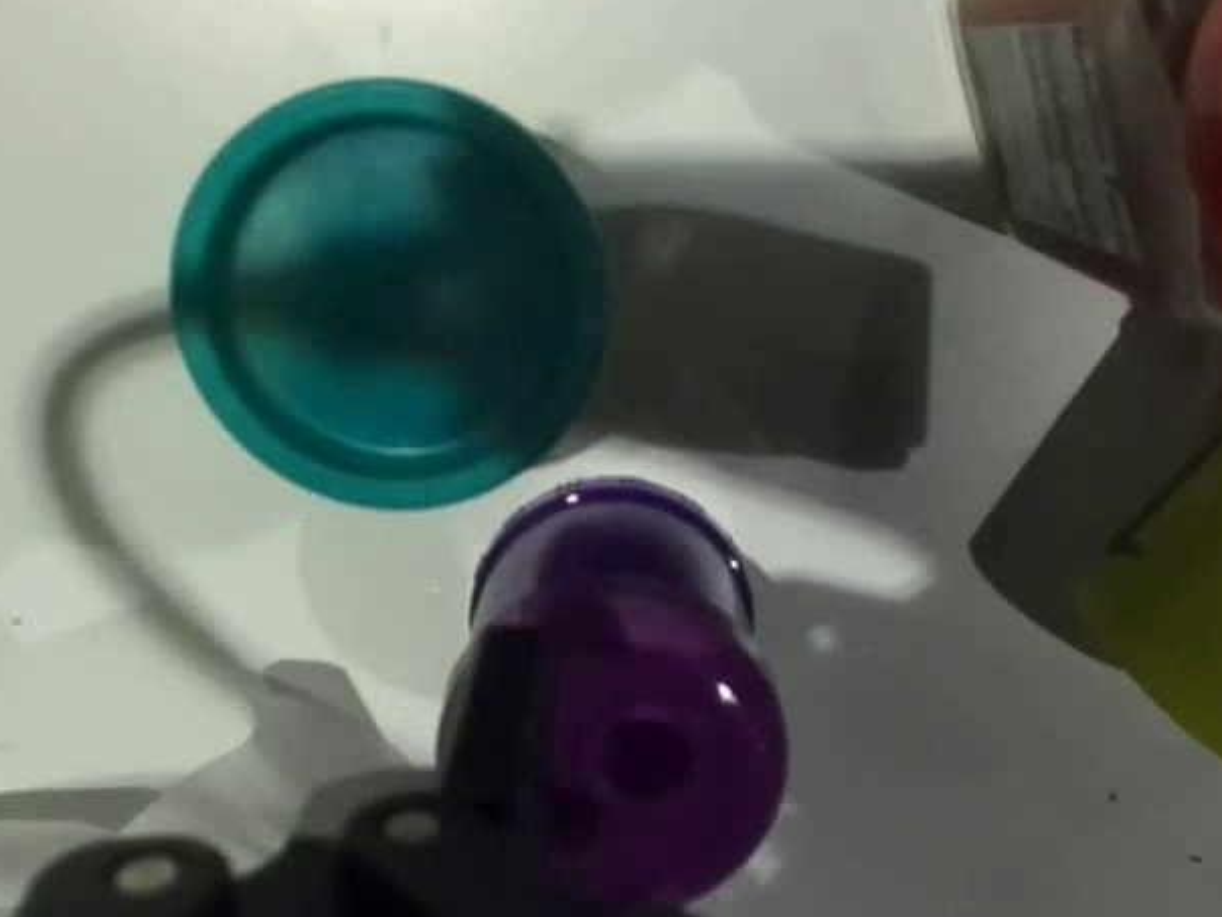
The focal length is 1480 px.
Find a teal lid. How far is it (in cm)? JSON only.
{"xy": [385, 243], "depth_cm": 17.4}
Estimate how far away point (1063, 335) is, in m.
0.23
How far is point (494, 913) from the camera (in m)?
0.10
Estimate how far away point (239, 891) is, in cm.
11.2
